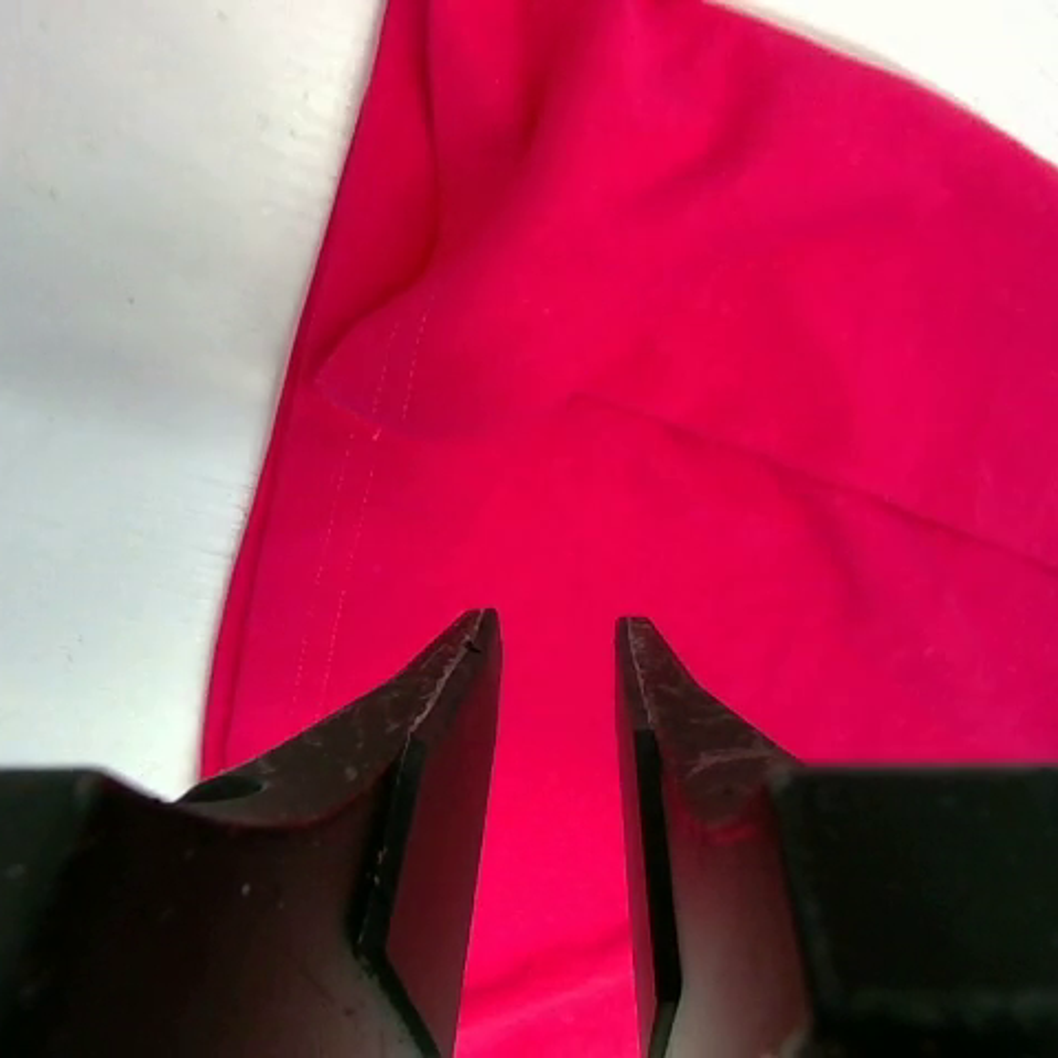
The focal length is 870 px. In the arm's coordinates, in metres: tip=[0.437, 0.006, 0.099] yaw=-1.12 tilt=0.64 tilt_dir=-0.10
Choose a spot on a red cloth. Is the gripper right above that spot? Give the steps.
Red cloth: at (702, 331)
Spot straight below the gripper: (454, 506)
Offset right in the picture ≈ 0.063 m
Offset up in the picture ≈ 0.041 m
Picture right, in the arm's axes = (cos(yaw), sin(yaw)) = (cos(-1.12), sin(-1.12)) = (0.436, -0.900)
Picture up, in the arm's axes = (-sin(yaw), cos(yaw)) = (0.900, 0.436)
Move = offset right · picture right + offset up · picture up = 0.063 · (0.436, -0.900) + 0.041 · (0.900, 0.436) = (0.064, -0.039) m
Goal = tip + move = (0.437, 0.006) + (0.064, -0.039) = (0.501, -0.033) m
Length of the move = √(0.064² + (-0.039)²) = 0.075 m
Lined up (within 0.02 m)? 0.075 ≥ 0.02, so no
